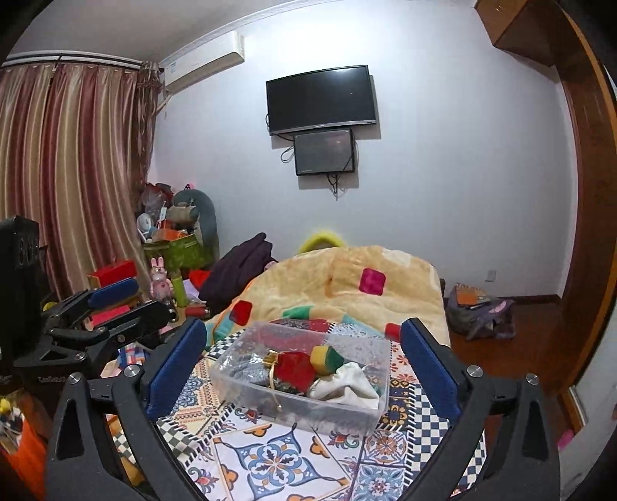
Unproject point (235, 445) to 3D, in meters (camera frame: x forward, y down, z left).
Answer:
(0.247, 0.267, 0.093)

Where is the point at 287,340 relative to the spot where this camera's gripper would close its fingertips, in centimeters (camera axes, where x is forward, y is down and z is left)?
(33.3, 13.6, 2.9)

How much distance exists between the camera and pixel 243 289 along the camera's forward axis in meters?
0.944

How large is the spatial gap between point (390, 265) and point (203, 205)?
1.552m

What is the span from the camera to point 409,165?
1.344m

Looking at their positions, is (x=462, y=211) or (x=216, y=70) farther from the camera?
(x=216, y=70)

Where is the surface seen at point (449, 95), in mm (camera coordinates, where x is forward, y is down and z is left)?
(1080, -1062, -980)

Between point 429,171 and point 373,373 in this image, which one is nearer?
point 373,373

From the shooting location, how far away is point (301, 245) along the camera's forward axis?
1765mm

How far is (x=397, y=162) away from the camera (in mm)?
1363

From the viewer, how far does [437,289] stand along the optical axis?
755 millimetres

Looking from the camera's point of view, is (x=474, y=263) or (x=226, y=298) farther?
(x=474, y=263)

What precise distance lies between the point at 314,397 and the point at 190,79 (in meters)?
2.431

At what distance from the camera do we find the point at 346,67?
1.176 meters

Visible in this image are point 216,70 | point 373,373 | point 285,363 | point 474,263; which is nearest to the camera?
point 285,363

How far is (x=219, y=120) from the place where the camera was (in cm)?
164.1

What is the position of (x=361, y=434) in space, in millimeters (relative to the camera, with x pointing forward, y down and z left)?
(261, 253, -84)

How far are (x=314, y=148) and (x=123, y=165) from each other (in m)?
1.653

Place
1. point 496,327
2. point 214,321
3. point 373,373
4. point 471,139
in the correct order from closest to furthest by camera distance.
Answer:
point 373,373 → point 214,321 → point 496,327 → point 471,139

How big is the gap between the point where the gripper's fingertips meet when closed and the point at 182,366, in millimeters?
69

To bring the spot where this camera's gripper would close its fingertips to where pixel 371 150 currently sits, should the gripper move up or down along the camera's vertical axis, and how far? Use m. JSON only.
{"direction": "up", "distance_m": 0.721}

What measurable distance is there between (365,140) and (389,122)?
0.682 feet

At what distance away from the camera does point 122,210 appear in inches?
60.03

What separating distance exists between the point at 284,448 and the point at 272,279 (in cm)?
70.5

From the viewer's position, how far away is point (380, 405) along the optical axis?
0.827ft

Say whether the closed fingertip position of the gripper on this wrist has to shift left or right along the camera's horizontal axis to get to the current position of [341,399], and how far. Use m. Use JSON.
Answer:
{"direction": "right", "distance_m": 0.052}

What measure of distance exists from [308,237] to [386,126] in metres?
0.953
